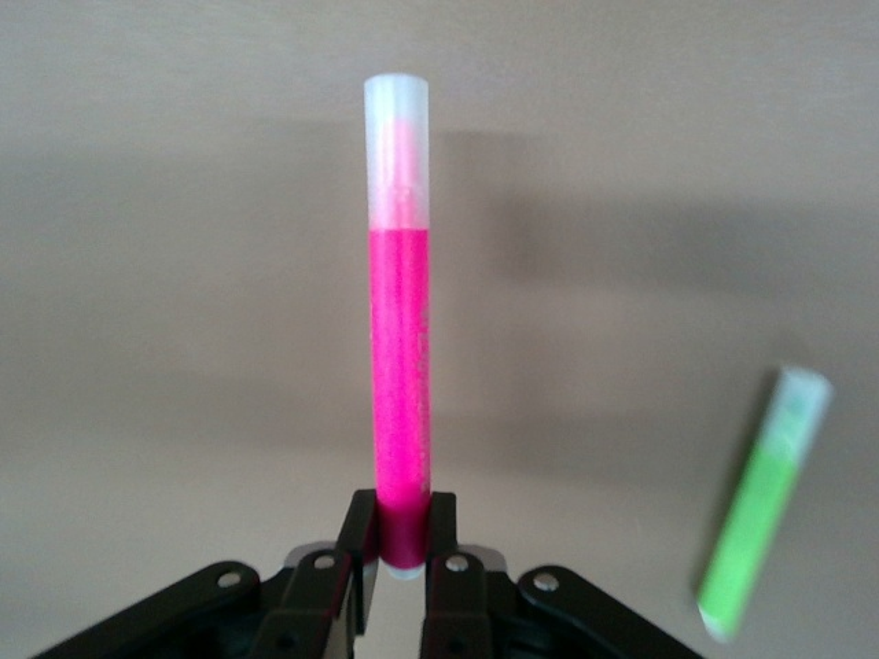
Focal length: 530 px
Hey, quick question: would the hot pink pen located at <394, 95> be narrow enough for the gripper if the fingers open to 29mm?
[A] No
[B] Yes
B
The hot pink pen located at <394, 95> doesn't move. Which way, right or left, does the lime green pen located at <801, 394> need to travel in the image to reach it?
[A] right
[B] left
B
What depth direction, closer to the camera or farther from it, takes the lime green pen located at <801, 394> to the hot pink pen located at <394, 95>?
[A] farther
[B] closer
B
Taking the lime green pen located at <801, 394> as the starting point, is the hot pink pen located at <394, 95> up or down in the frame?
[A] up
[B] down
A
